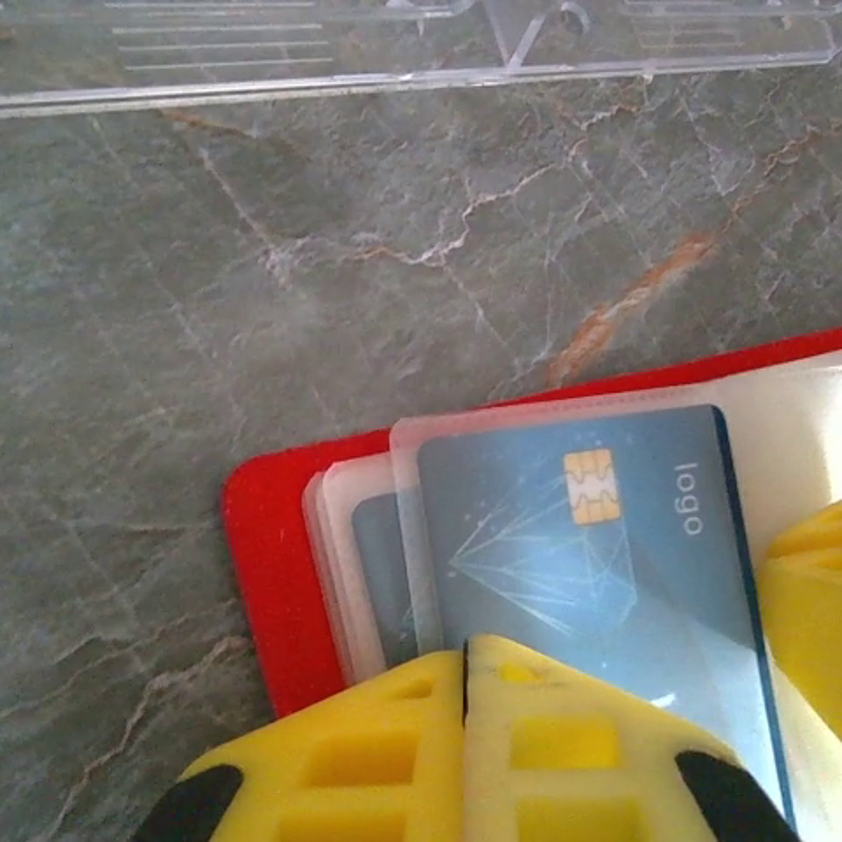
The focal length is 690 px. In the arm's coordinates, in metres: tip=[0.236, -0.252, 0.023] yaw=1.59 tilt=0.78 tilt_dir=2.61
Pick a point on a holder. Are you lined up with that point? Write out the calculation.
Holder: pixel (276, 560)
Going straight down, the gripper lands at: (437, 664)
Gap right in the picture: about -0.026 m
Gap up in the picture: about 0.016 m
Picture right, in the arm's axes = (cos(yaw), sin(yaw)) = (cos(1.59), sin(1.59)) = (-0.019, 1.000)
Picture up, in the arm's axes = (-sin(yaw), cos(yaw)) = (-1.000, -0.019)
Move = gap right * picture right + gap up * picture up = -0.026 * (-0.019, 1.000) + 0.016 * (-1.000, -0.019) = (-0.016, -0.026) m
Target = tip + move = (0.236, -0.252) + (-0.016, -0.026) = (0.220, -0.278) m
Length of the move = sqrt((-0.016)^2 + (-0.026)^2) = 0.031 m
Lined up (within 0.02 m)? 0.031 >= 0.02, so no
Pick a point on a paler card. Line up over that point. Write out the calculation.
Paler card: pixel (376, 565)
Going straight down, the gripper lands at: (437, 664)
Gap right in the picture: about -0.013 m
Gap up in the picture: about 0.015 m
Picture right, in the arm's axes = (cos(yaw), sin(yaw)) = (cos(1.59), sin(1.59)) = (-0.019, 1.000)
Picture up, in the arm's axes = (-sin(yaw), cos(yaw)) = (-1.000, -0.019)
Move = gap right * picture right + gap up * picture up = -0.013 * (-0.019, 1.000) + 0.015 * (-1.000, -0.019) = (-0.015, -0.013) m
Target = tip + move = (0.236, -0.252) + (-0.015, -0.013) = (0.221, -0.265) m
Length of the move = sqrt((-0.015)^2 + (-0.013)^2) = 0.01985 m
Lined up before the move (within 0.02 m)? 0.01985 < 0.02, so yes
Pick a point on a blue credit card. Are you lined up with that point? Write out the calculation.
Blue credit card: pixel (592, 544)
Going straight down, the gripper lands at: (437, 664)
Gap right in the picture: about 0.020 m
Gap up in the picture: about 0.019 m
Picture right, in the arm's axes = (cos(yaw), sin(yaw)) = (cos(1.59), sin(1.59)) = (-0.019, 1.000)
Picture up, in the arm's axes = (-sin(yaw), cos(yaw)) = (-1.000, -0.019)
Move = gap right * picture right + gap up * picture up = 0.020 * (-0.019, 1.000) + 0.019 * (-1.000, -0.019) = (-0.019, 0.020) m
Target = tip + move = (0.236, -0.252) + (-0.019, 0.020) = (0.217, -0.232) m
Length of the move = sqrt((-0.019)^2 + 0.020^2) = 0.028 m
Lined up (within 0.02 m)? 0.028 >= 0.02, so no
